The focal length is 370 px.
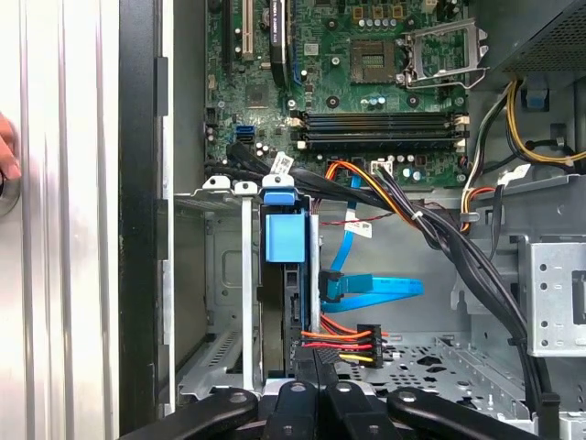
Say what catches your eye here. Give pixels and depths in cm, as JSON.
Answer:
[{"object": "case", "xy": [138, 230], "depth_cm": 18.5}]

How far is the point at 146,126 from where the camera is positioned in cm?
18.6

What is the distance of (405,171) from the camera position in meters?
0.33

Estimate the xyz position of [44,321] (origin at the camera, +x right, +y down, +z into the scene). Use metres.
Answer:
(-0.251, 0.099, 0.366)

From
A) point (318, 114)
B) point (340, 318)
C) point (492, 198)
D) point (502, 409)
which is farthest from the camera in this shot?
point (340, 318)

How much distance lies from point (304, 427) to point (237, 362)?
0.593 ft

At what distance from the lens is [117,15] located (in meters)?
0.19

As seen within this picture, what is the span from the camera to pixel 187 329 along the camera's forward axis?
0.27 metres

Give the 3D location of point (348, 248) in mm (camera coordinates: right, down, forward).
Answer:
(45, 20, 287)

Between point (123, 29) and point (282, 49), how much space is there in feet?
0.41

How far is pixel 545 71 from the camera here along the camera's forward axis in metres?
0.31

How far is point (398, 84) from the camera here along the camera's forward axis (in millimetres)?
340

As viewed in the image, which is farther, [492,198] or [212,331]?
[212,331]

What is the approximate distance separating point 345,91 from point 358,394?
0.29 m

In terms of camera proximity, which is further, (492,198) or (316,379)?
(492,198)

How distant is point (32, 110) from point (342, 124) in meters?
0.32

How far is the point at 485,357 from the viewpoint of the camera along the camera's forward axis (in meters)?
0.31

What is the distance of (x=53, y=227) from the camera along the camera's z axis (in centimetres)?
36.7
